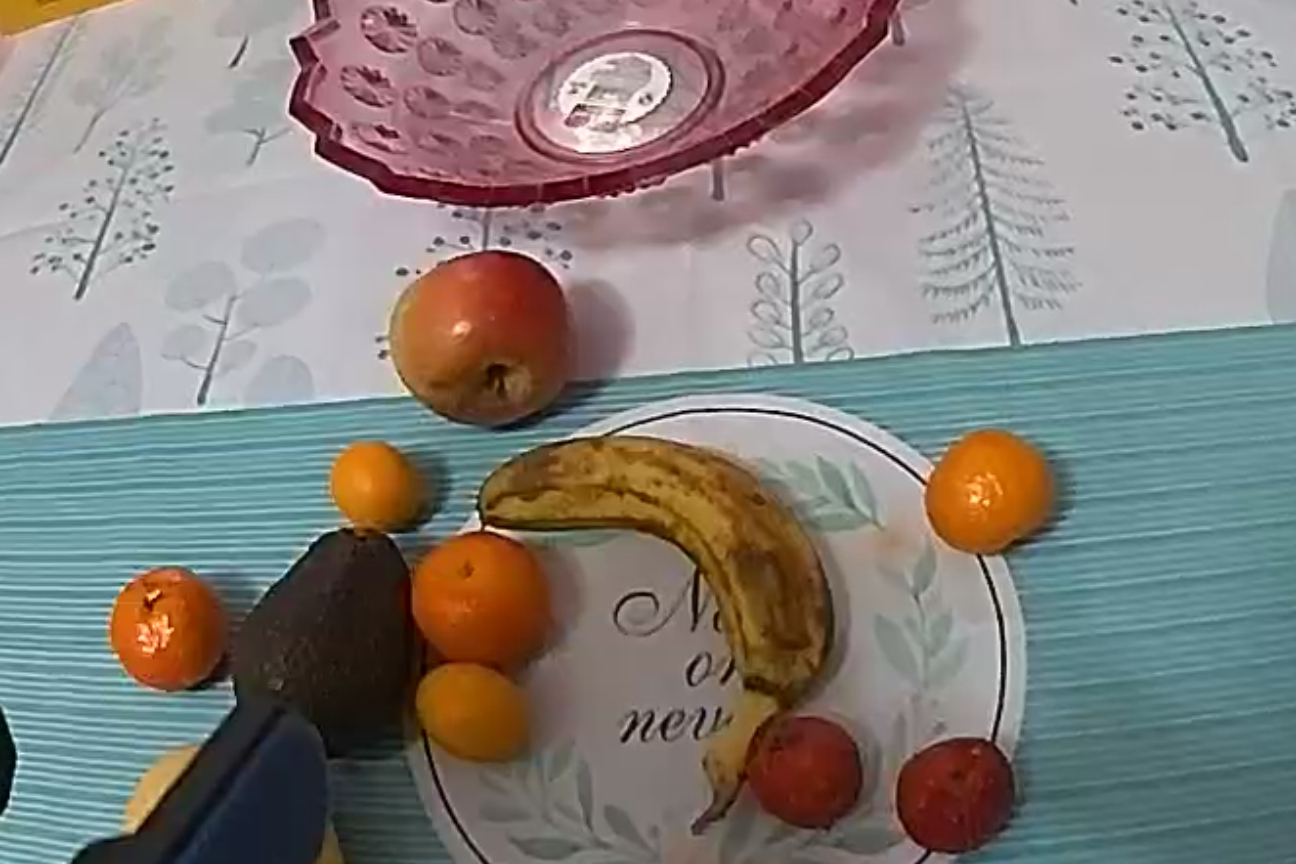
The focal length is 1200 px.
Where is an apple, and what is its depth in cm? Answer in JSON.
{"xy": [477, 333], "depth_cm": 39.9}
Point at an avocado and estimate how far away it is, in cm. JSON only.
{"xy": [327, 634], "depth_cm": 34.2}
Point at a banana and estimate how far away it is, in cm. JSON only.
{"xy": [718, 532], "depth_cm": 37.4}
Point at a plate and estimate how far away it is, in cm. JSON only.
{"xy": [958, 661], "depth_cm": 37.1}
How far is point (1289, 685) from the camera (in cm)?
35.4
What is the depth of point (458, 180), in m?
0.46
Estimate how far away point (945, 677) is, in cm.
36.9
